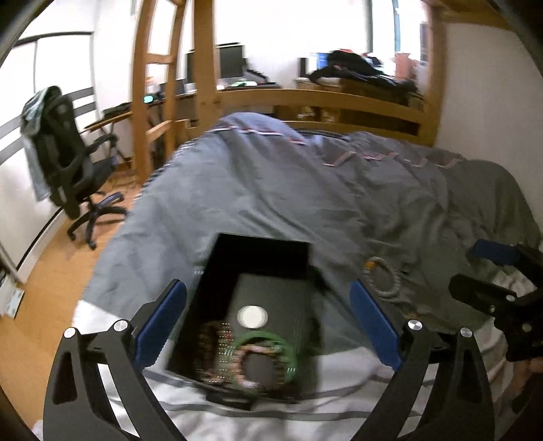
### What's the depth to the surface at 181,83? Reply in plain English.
Approximately 144.5 centimetres.

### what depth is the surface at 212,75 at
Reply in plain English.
Estimated at 64.1 centimetres.

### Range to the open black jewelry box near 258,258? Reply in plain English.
Close to 26.9 centimetres.

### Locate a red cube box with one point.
I don't see any red cube box in this image.

